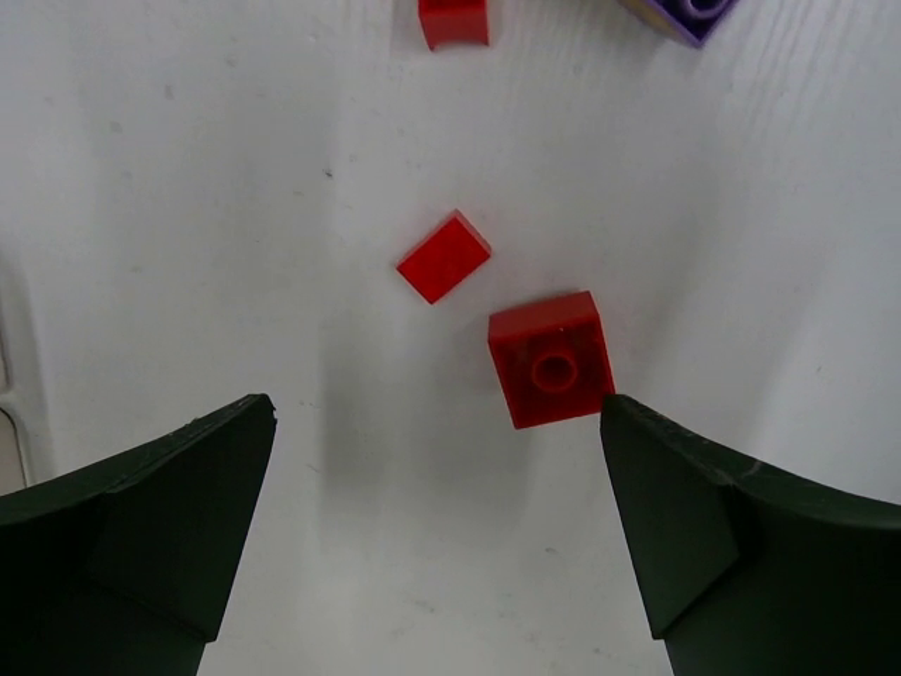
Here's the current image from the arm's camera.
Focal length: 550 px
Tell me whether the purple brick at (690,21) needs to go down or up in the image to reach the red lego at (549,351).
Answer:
down
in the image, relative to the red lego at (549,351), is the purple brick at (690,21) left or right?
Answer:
right
